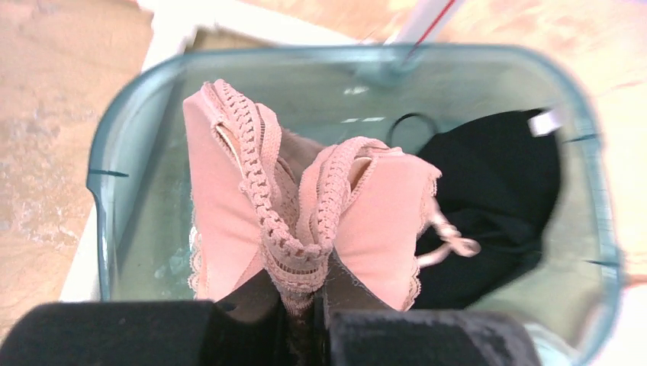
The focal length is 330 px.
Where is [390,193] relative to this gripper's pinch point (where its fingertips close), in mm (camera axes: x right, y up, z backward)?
(39, 21, -18)

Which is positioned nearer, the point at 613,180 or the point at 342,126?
the point at 342,126

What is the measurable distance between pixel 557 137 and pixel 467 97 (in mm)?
96

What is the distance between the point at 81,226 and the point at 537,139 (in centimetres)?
38.0

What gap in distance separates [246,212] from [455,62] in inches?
8.11

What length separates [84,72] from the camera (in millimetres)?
278

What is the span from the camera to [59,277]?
0.26m

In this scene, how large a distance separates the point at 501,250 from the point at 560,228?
4.86 inches

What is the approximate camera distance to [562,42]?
35.8cm

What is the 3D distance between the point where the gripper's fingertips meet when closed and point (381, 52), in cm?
15.6

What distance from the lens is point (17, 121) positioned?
0.876 ft

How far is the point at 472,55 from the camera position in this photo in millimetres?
246

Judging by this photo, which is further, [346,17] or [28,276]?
[346,17]

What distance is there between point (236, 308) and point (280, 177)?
0.167 ft

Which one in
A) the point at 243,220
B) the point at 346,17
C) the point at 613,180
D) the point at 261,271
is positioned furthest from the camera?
the point at 613,180

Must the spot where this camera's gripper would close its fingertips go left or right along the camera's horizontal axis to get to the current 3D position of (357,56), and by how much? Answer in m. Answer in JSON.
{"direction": "right", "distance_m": 0.028}

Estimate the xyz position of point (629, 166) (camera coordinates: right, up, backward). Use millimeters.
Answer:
(330, 21, -355)

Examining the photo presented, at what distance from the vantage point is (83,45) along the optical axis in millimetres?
280

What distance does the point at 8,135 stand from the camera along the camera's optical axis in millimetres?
265

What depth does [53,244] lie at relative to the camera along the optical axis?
262mm

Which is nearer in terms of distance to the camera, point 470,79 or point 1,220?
point 1,220

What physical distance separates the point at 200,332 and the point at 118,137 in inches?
8.33

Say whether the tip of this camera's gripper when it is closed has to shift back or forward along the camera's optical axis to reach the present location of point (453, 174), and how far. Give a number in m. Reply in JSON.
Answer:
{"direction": "forward", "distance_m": 0.108}

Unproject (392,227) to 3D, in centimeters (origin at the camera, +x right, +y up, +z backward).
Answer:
(3.4, -2.2, -17.2)

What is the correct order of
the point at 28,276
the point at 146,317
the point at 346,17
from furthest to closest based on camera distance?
the point at 346,17
the point at 28,276
the point at 146,317

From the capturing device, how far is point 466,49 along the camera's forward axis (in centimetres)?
24.5

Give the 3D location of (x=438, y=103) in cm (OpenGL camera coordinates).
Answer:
(11.0, 8.3, -32.7)
